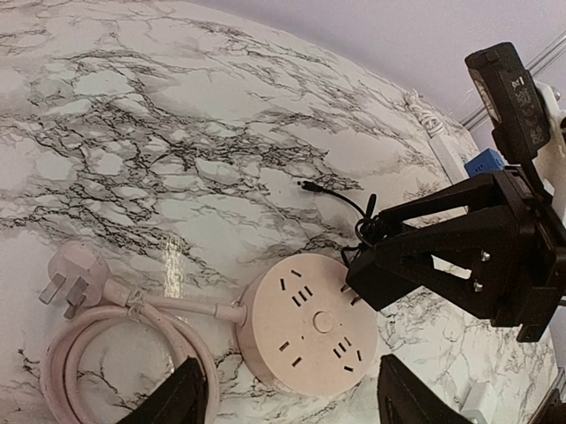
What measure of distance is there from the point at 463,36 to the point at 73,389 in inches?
31.78

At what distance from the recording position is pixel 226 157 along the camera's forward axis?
0.833 ft

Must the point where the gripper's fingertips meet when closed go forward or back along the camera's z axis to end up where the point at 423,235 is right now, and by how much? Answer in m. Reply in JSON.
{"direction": "forward", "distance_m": 0.053}

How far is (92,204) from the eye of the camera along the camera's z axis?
177 millimetres

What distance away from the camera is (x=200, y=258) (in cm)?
20.0

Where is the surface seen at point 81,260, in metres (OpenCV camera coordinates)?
(-0.107, 0.022, 0.129)

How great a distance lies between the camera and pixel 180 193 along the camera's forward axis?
216 millimetres

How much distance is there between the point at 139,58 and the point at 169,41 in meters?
0.06

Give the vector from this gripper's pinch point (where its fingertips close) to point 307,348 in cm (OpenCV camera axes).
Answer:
(1.1, 2.8, 8.1)

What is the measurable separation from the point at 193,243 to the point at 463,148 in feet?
2.19

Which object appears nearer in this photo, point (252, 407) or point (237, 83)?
point (252, 407)

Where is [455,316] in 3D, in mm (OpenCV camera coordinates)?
(202, 119, 309)

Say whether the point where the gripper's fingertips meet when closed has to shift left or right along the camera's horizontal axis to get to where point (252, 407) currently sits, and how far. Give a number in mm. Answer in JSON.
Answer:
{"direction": "left", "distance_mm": 24}

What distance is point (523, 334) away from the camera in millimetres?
115

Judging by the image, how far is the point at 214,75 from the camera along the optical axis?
0.991 feet

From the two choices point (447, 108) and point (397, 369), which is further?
point (447, 108)

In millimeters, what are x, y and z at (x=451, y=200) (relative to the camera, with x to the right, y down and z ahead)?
(100, -11, 165)

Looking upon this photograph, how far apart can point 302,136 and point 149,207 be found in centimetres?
18.7

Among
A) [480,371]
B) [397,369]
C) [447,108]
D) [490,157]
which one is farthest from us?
[447,108]

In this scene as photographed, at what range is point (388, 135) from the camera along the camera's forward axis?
0.43 m

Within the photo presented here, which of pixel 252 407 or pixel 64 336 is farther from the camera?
pixel 252 407

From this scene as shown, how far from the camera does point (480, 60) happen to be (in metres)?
0.10

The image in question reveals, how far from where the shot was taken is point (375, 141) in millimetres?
395

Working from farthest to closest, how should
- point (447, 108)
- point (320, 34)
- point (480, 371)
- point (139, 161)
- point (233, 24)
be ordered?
point (447, 108)
point (320, 34)
point (233, 24)
point (480, 371)
point (139, 161)

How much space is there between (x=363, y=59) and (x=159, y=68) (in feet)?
1.42

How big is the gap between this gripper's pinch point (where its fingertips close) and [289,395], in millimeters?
112

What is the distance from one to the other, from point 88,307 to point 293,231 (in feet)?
0.55
